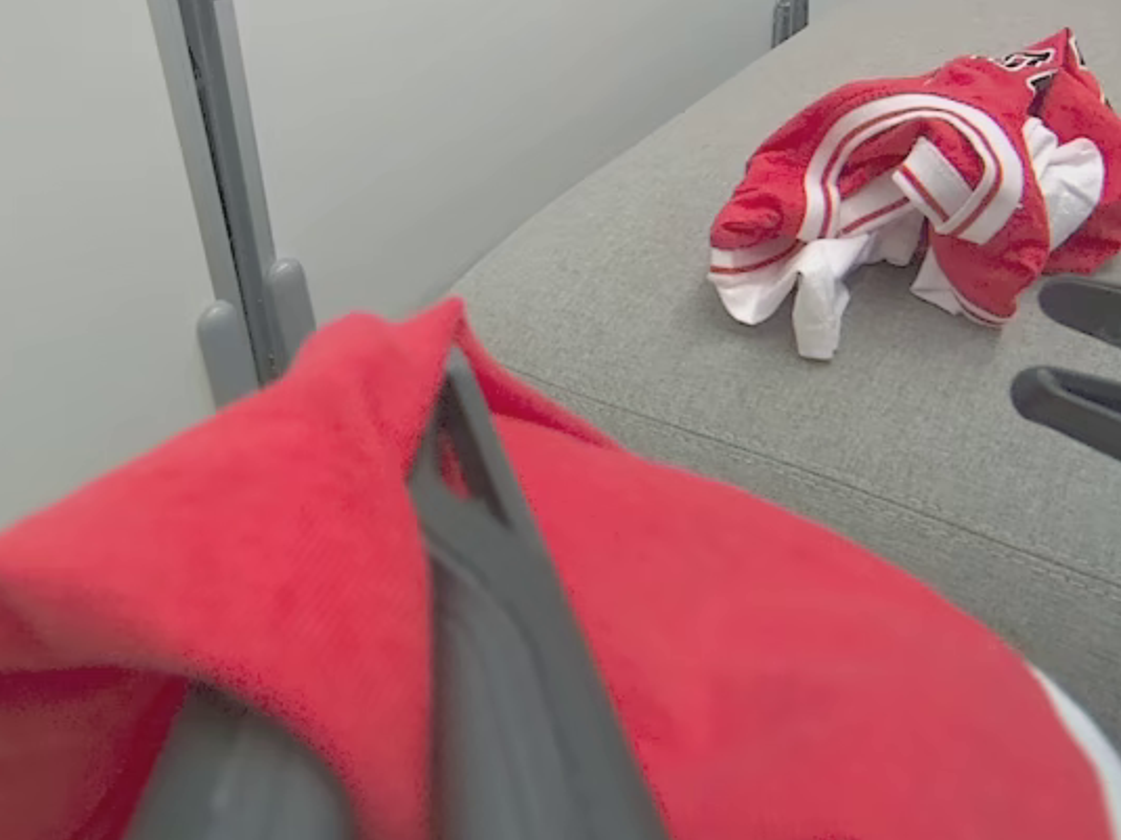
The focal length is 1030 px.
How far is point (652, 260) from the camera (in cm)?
55.7
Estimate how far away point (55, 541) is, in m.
0.075
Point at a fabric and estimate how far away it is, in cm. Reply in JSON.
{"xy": [979, 156], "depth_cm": 41.7}
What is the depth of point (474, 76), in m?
1.001
